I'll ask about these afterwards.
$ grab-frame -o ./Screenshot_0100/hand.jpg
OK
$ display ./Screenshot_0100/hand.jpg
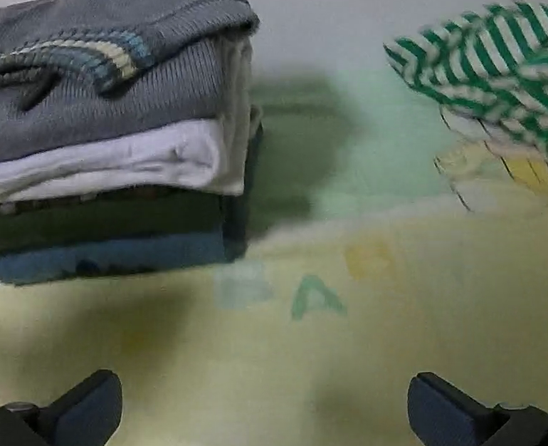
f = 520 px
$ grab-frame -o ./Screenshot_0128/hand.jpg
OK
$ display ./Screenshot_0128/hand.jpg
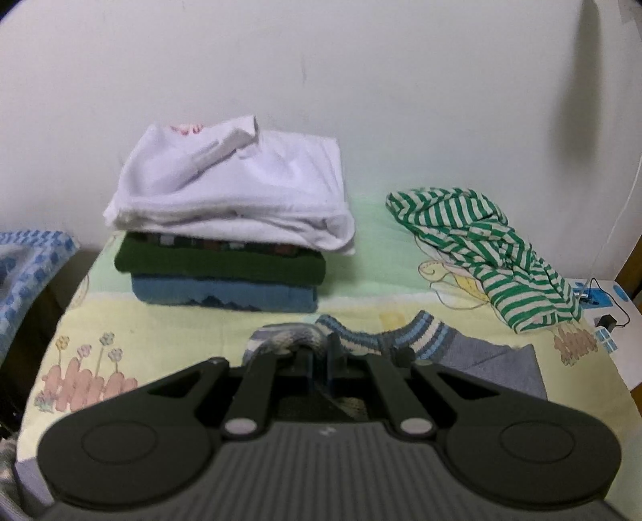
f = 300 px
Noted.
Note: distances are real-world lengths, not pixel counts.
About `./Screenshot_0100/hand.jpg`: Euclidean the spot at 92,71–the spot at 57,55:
1.1 inches.
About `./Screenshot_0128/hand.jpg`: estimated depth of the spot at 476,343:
11.6 inches.
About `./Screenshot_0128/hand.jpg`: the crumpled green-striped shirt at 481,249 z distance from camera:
16.2 inches.
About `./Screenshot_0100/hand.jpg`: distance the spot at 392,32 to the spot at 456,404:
18.6 inches.
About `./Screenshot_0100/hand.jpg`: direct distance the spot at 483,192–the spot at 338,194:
4.3 inches.
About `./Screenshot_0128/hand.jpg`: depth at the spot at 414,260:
16.9 inches.
